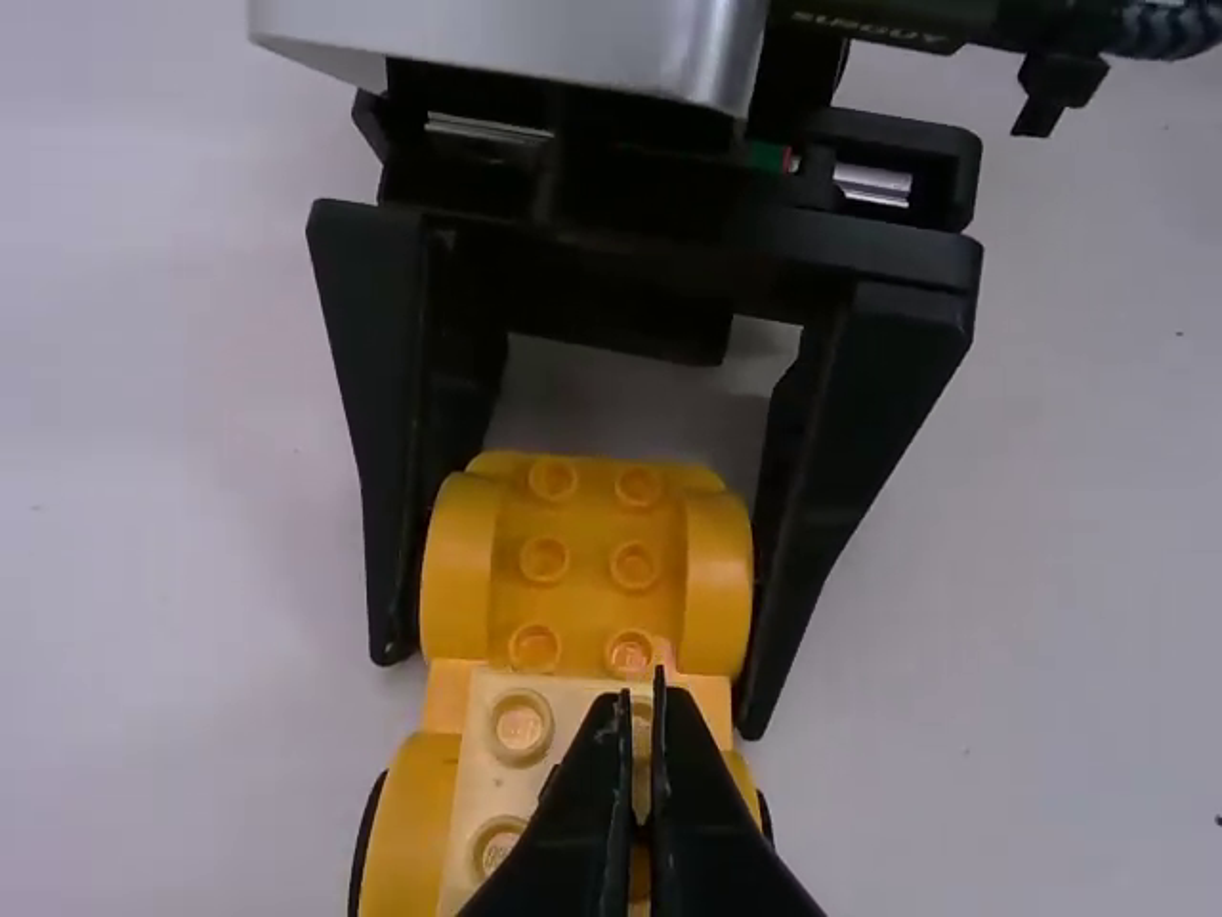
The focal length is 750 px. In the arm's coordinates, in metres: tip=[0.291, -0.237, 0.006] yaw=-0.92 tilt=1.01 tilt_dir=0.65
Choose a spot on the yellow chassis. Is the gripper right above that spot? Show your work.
Yellow chassis: pixel (589, 602)
Where the gripper would land: (628, 790)
Error right in the image ≈ -0.007 m
Error up in the image ≈ 0.025 m
Image right, in the arm's axes = (cos(yaw), sin(yaw)) = (cos(-0.92), sin(-0.92)) = (0.606, -0.796)
Image up, in the arm's axes = (-sin(yaw), cos(yaw)) = (0.796, 0.606)
Move = error right · image right + error up · image up = -0.007 · (0.606, -0.796) + 0.025 · (0.796, 0.606) = (0.016, 0.021) m
Target = tip + move = (0.291, -0.237) + (0.016, 0.021) = (0.307, -0.216) m
Length of the move = √(0.016² + 0.021²) = 0.026 m
Lined up (within 0.02 m)? 0.026 ≥ 0.02, so no
